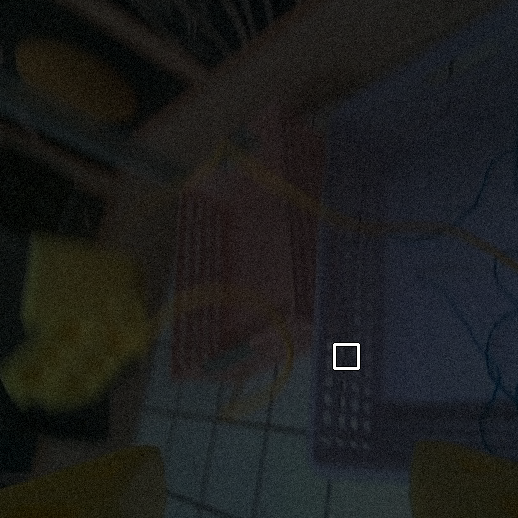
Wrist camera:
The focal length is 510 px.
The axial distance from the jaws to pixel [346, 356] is 28.5cm.
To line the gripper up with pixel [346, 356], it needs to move 5.7cm right.
